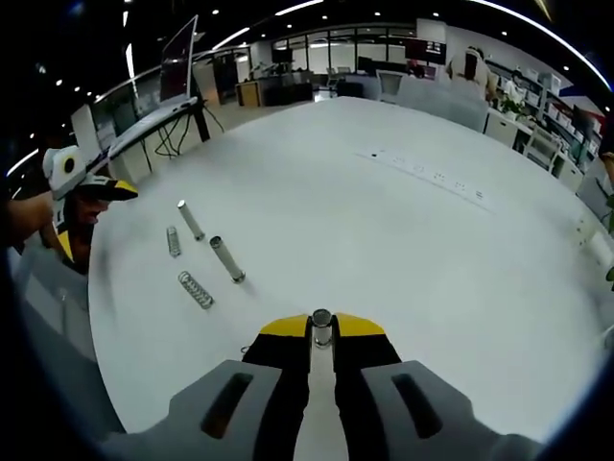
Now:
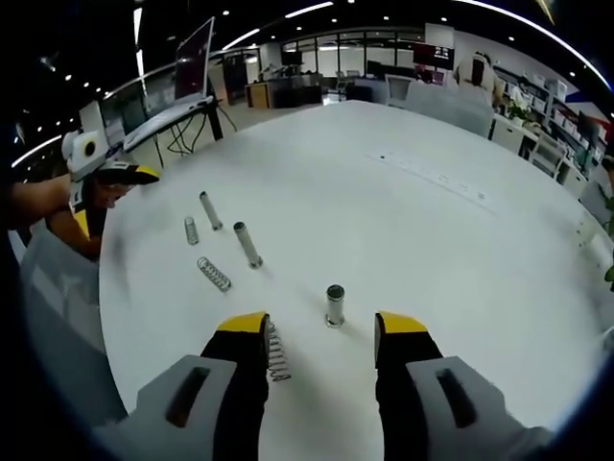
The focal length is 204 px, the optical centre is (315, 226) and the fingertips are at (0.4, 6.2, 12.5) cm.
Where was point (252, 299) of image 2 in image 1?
[235, 317]
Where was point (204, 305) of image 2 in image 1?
[187, 322]
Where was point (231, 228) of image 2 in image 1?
[209, 243]
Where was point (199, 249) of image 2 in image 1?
[181, 261]
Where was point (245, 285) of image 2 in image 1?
[227, 301]
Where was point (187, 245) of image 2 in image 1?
[169, 257]
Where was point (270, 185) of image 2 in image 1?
[254, 190]
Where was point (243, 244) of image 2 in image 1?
[222, 260]
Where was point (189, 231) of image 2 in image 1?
[171, 242]
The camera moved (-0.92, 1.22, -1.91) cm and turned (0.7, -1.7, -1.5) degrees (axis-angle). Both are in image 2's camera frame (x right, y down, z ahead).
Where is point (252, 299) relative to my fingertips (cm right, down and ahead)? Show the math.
In image 1: (235, 317)
Lens distortion: too large to triangulate
Depth ~ 18.5 cm
Right of the camera ~ -6.1 cm
Down from the camera ~ 7.1 cm
Offset = (right, down, depth) - fingertips = (-6.1, 7.1, 18.5) - (0.4, 6.2, 12.5) = (-6.5, 0.9, 6.0) cm
Between the fingers? no
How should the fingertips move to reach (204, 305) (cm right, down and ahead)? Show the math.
In image 1: (187, 322)
Lens distortion: too large to triangulate
Depth ~ 17.8 cm
Right of the camera ~ -11.5 cm
Down from the camera ~ 8.2 cm
Offset = (right, down, depth) - fingertips = (-11.5, 8.2, 17.8) - (0.4, 6.2, 12.5) = (-11.9, 2.0, 5.3) cm
Between the fingers? no
